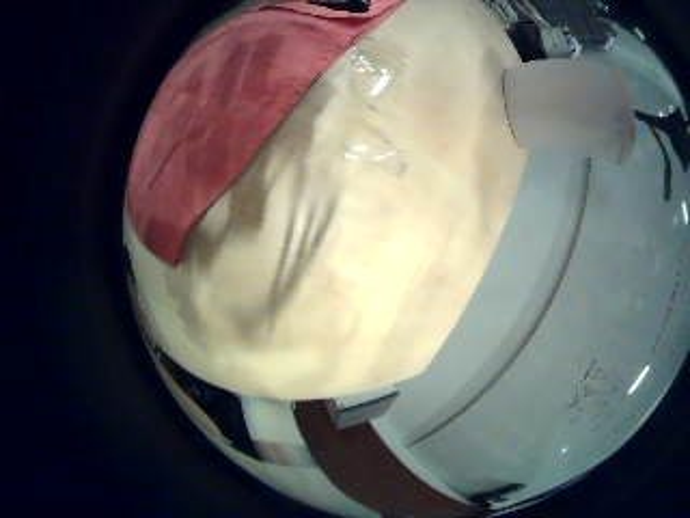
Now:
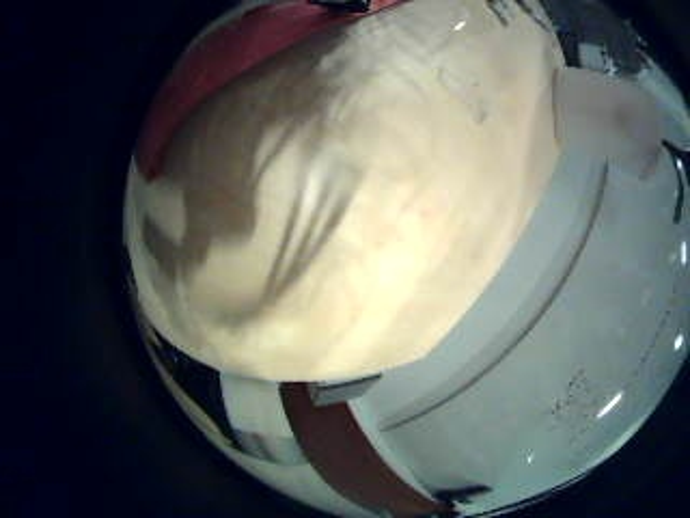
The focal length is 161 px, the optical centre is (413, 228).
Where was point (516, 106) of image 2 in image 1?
[456, 130]
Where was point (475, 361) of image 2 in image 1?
[489, 363]
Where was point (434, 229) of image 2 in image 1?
[390, 261]
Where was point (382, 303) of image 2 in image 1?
[362, 322]
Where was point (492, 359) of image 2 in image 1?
[506, 359]
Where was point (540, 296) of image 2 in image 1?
[544, 291]
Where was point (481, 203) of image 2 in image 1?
[436, 229]
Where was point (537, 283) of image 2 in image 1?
[540, 278]
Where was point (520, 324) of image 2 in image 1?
[528, 321]
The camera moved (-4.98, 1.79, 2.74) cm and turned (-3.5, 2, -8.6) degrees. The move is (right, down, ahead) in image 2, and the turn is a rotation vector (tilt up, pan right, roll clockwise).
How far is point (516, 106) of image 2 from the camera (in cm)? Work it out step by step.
Same point in image 1: (456, 130)
Lens distortion: too large to triangulate
Depth by eye: about 12.3 cm
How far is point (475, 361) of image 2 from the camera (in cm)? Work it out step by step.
Same point in image 1: (489, 363)
Lens distortion: too large to triangulate
Depth by eye: about 59.0 cm
